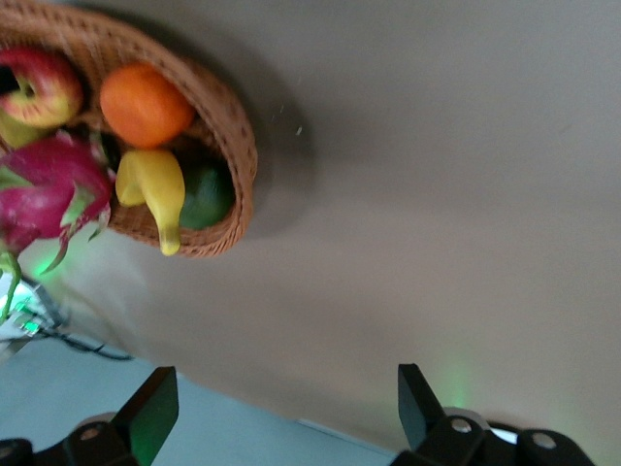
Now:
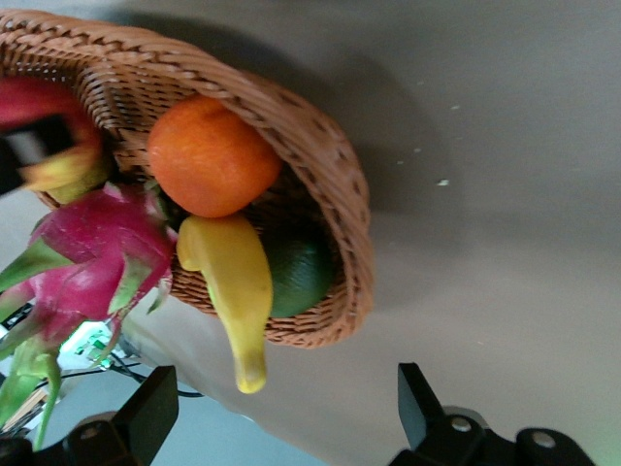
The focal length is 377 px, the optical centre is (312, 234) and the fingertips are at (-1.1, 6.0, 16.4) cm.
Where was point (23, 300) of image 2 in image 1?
out of view
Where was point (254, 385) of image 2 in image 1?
[173, 248]
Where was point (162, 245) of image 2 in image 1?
[104, 181]
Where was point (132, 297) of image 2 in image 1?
[78, 218]
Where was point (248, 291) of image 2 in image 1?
[168, 189]
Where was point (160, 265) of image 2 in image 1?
[102, 197]
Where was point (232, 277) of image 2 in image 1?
[157, 179]
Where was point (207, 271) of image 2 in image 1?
[140, 178]
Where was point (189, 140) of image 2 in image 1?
[130, 89]
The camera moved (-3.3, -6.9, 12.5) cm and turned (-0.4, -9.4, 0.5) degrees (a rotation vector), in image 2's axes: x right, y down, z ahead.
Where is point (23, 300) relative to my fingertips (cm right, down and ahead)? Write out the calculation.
Match in image 1: out of view, so can't triangulate
Depth ≈ 29.6 cm
Right of the camera ≈ -23.0 cm
Down from the camera ≈ 5.2 cm
From the fingertips = (right, down, depth) - fingertips = (-23.0, 5.2, 29.6) - (-1.1, 6.0, 16.4) = (-21.9, -0.8, 13.2) cm
Between the fingers? no
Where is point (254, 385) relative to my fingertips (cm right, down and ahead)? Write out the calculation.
Match in image 1: (173, 248)
Lens distortion: small
Corrected for the turn = (173, 248) rotated by (0.4, 9.4, -0.5) degrees = (240, 246)
Disparity in y = 246 - 385 = -139 px
Pixels from centre = 246 - 234 = 12 px
Depth = (focal length * move down - pixels from centre * move ahead) / disparity = (377 * (-6.9) - 12 * 12.5) / (-139) = (-2601.3 - 150) / (-139) = -2751.3 / (-139) = 19.8 cm
Right of the camera = (x - centre x) * depth / focal length = (254 - 312) * 19.8 / 377 = -3.0 cm
Down from the camera = (y - centre y) * depth / focal length = (385 - 234) * 19.8 / 377 = 7.9 cm
From the fingertips = (right, down, depth) - fingertips = (-3.0, 7.9, 19.8) - (-1.1, 6.0, 16.4) = (-1.9, 1.9, 3.4) cm
Between the fingers? no
